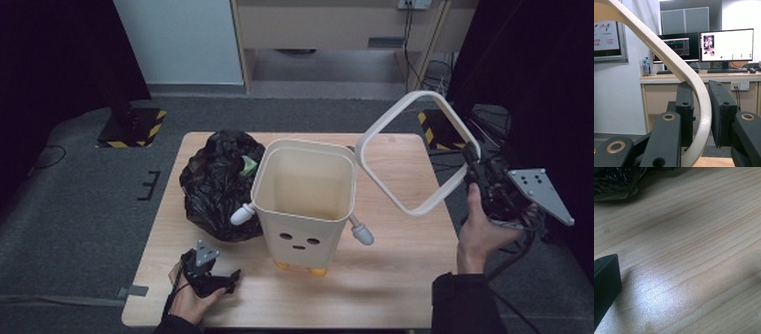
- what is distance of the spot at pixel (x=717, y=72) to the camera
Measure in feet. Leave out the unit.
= 5.2
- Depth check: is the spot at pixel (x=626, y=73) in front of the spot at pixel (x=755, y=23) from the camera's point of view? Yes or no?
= Yes.
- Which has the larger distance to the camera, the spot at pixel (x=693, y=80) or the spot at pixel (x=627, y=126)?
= spot at pixel (x=627, y=126)
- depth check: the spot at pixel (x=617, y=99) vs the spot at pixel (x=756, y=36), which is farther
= spot at pixel (x=756, y=36)
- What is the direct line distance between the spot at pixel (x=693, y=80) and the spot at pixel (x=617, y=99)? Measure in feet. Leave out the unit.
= 5.7
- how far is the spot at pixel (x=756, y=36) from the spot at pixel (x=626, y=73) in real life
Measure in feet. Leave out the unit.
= 7.1
